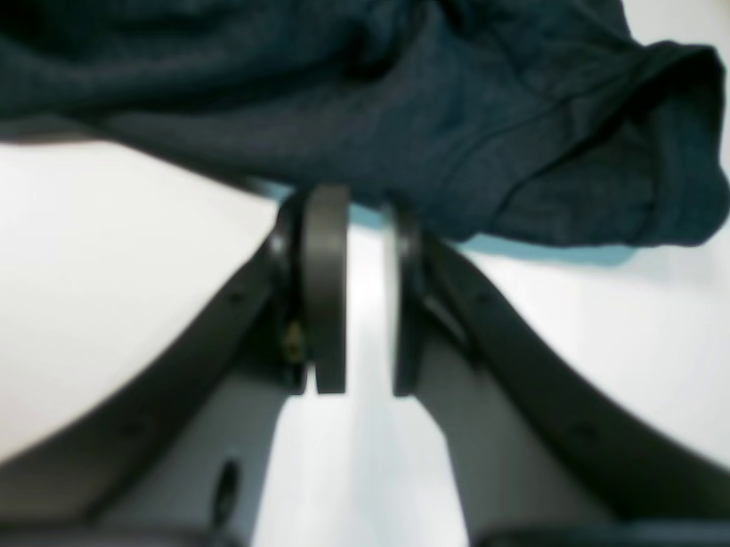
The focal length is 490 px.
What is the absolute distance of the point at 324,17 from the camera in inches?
5.89

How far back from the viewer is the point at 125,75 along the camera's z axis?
132 mm

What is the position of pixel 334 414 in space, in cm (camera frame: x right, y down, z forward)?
(-0.8, 3.9, 13.5)

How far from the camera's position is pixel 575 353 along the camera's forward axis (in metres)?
0.165

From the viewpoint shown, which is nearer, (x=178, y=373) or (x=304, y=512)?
(x=178, y=373)

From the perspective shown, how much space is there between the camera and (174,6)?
136 millimetres

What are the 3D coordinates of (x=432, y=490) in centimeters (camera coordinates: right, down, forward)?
(1.9, 6.0, 13.7)

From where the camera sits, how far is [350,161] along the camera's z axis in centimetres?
14.0

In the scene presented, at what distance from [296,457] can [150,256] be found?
0.066m

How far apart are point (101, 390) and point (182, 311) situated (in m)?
0.026

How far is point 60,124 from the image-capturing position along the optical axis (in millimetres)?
133

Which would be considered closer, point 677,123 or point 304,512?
point 304,512

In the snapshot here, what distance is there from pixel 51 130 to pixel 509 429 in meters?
0.138

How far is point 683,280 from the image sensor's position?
191 millimetres

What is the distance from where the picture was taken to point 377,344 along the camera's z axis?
14.5 centimetres

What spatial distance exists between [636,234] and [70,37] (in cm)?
18.5

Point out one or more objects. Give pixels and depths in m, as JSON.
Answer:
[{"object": "T-shirt", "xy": [414, 96], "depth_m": 0.153}]
